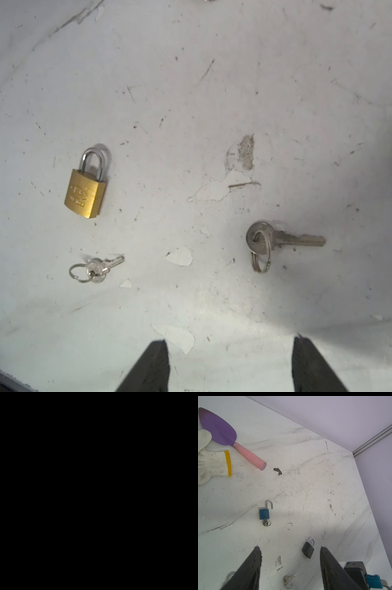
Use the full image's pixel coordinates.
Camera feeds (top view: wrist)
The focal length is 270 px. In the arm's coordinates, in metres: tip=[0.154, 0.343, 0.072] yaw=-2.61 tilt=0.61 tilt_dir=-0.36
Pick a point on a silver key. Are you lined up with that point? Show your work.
Silver key: at (284, 239)
Going straight down, the gripper lands at: (266, 298)
Offset right in the picture: about 0.010 m
Offset up in the picture: about 0.030 m
Picture right, in the arm's axes = (cos(yaw), sin(yaw)) = (cos(-2.61), sin(-2.61)) = (-0.862, -0.507)
Picture up, in the arm's axes = (-sin(yaw), cos(yaw)) = (0.507, -0.862)
Move = offset right * picture right + offset up * picture up = 0.010 * (-0.862, -0.507) + 0.030 * (0.507, -0.862) = (0.007, -0.031) m
Target = tip + move = (0.154, 0.343) + (0.007, -0.031) = (0.161, 0.312) m
Length of the move = sqrt(0.007^2 + (-0.031)^2) = 0.032 m
Lined up (within 0.02 m)? 0.032 >= 0.02, so no
